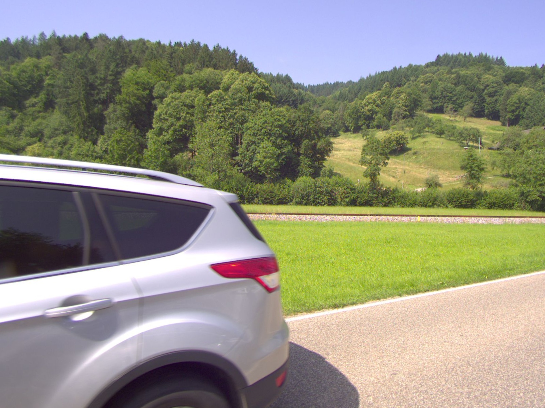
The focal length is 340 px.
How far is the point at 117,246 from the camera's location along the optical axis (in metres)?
2.32

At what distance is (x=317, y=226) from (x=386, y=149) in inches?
2871

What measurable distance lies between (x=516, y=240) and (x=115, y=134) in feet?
211

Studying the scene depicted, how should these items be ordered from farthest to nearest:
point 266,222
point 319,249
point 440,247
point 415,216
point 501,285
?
point 415,216 → point 440,247 → point 501,285 → point 319,249 → point 266,222

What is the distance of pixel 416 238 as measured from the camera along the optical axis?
1767 cm

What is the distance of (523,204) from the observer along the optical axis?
66.3 metres

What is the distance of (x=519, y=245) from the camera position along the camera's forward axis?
16302mm

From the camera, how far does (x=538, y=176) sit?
61384 millimetres

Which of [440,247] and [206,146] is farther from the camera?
[206,146]

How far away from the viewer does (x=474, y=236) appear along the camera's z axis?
1923 cm

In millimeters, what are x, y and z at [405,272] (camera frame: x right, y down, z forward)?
(3539, 1759, 8853)

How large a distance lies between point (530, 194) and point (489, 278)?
7043 centimetres

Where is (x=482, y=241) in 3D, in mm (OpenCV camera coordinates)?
(10953, 1874, 17202)

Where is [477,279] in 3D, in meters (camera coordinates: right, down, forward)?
(4.43, 1.57, 7.12)

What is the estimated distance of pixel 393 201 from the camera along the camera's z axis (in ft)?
231

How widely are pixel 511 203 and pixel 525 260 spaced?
230 feet

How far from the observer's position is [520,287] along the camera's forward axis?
6.46m

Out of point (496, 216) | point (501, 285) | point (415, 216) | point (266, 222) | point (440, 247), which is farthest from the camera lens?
point (496, 216)

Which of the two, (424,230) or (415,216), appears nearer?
(424,230)

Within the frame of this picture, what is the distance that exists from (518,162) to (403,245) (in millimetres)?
66252

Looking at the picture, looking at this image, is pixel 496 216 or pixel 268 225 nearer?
pixel 268 225

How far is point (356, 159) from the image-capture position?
71400mm

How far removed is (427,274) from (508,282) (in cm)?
175
